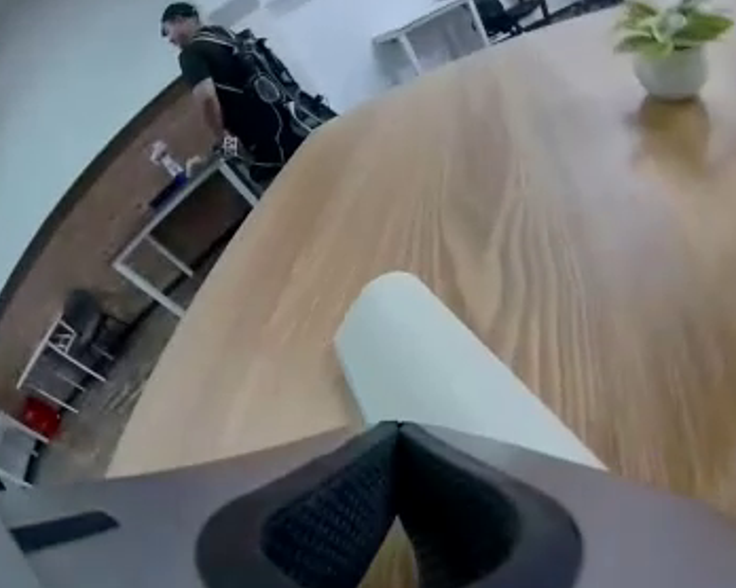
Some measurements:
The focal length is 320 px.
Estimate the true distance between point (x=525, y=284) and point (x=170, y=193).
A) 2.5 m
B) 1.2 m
A
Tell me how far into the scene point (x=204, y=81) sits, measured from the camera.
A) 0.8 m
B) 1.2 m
B
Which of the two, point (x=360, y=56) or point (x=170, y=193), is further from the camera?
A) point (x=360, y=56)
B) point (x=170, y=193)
A
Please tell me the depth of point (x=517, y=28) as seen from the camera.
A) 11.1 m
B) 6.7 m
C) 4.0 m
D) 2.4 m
D
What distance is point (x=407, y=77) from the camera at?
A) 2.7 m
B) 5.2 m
A
